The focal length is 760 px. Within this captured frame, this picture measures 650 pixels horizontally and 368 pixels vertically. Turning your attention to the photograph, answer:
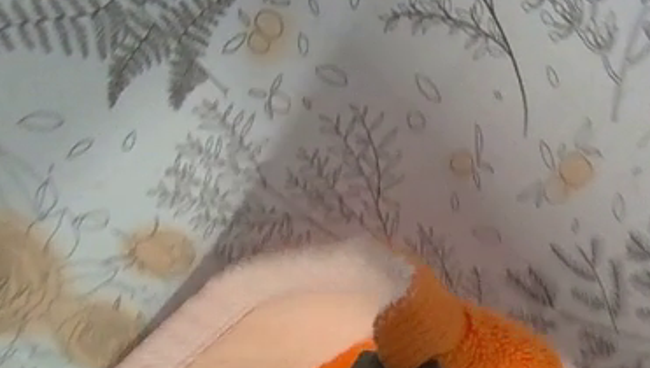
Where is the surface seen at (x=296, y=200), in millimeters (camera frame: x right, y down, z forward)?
(-9, 6, 260)

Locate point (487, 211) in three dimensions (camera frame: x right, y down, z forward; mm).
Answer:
(59, 10, 267)

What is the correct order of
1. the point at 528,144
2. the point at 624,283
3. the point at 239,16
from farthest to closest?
the point at 624,283 > the point at 528,144 > the point at 239,16

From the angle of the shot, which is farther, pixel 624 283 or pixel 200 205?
pixel 624 283

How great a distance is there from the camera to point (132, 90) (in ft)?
0.80

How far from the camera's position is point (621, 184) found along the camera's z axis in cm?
26.9

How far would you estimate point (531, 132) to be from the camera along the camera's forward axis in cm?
26.0

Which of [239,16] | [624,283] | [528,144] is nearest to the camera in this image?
[239,16]

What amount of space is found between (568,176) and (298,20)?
0.11 metres

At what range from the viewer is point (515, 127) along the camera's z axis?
25.9 cm

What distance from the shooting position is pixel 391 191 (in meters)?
0.26

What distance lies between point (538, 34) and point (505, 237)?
0.237ft

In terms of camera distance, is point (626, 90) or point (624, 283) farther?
point (624, 283)

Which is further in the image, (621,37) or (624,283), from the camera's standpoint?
(624,283)

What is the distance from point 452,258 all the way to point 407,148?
46mm

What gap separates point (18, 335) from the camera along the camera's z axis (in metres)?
0.27

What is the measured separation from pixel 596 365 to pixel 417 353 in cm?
18.8

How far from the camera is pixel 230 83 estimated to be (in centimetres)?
24.6

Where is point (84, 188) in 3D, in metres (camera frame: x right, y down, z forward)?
(-0.076, 0.002, 0.253)

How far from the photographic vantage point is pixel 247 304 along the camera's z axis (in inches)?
9.87

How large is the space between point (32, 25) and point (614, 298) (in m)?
0.22

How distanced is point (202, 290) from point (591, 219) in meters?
0.14

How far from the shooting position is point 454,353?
13.9cm
